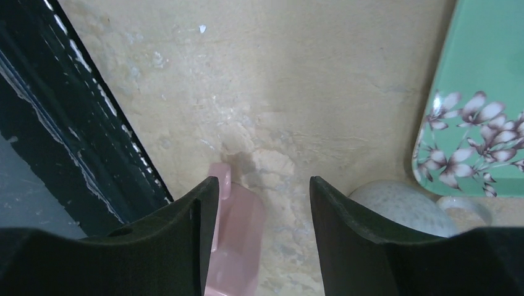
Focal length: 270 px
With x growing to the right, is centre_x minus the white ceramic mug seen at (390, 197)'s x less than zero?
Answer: yes
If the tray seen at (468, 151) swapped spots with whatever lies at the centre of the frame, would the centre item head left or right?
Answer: right
